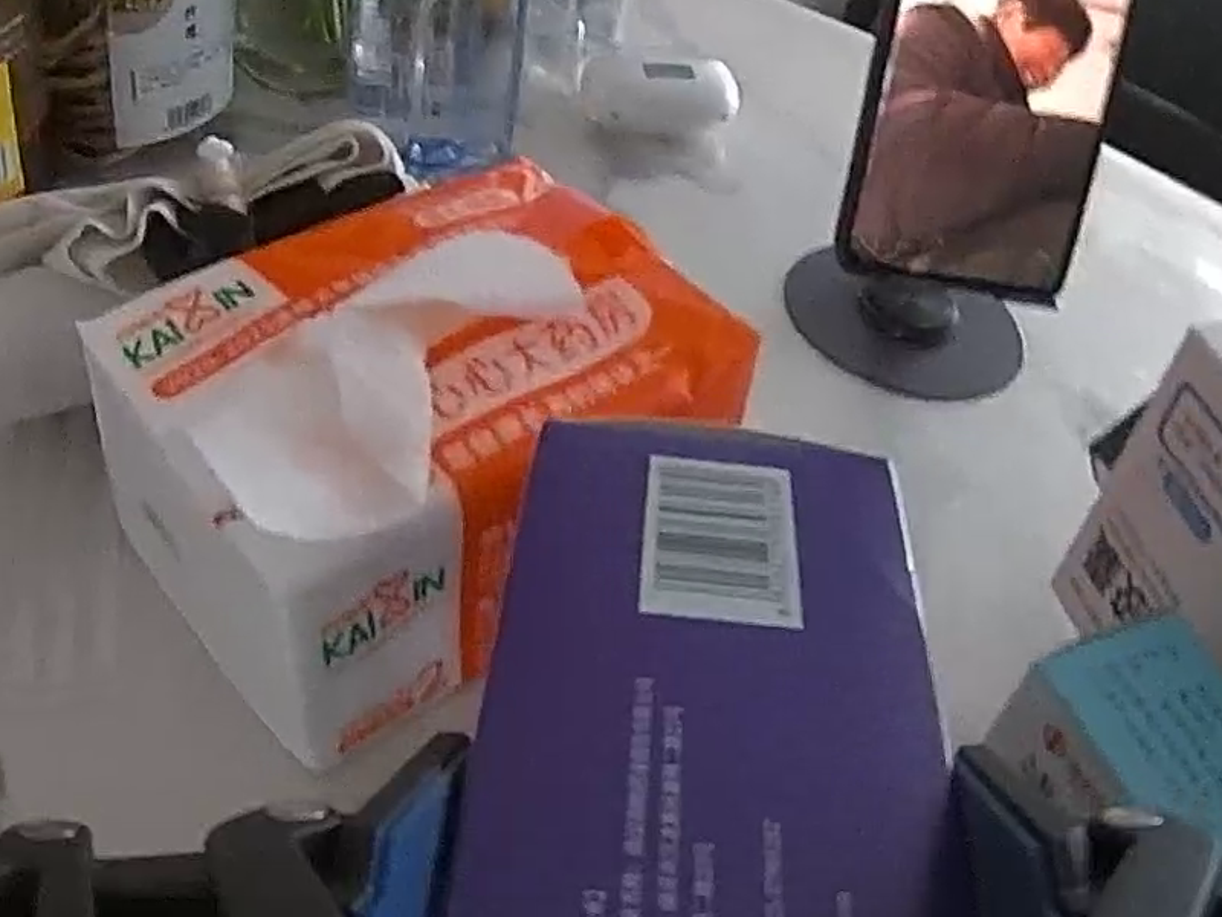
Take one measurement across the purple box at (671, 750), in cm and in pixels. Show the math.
Actual span ≈ 5.5 cm
Edges: (468, 755), (944, 744)
Apparent span = √((944 − 468)² + (755 − 744)²) = 476 px
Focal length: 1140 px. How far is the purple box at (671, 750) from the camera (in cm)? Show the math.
Depth = focal length × actual span / apparent span = 1140 × 5.5 / 476 = 13.2 cm
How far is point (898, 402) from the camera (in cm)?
34.8
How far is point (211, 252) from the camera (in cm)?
24.6
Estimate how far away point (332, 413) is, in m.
0.198
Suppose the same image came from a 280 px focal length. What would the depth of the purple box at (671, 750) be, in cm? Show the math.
Depth = focal length × actual span / apparent span = 280 × 5.5 / 476 = 3.2 cm
